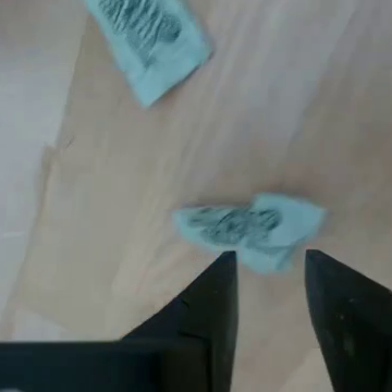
gripper advance to level with the crumpled sachet at (249, 227) ... 3.4 cm
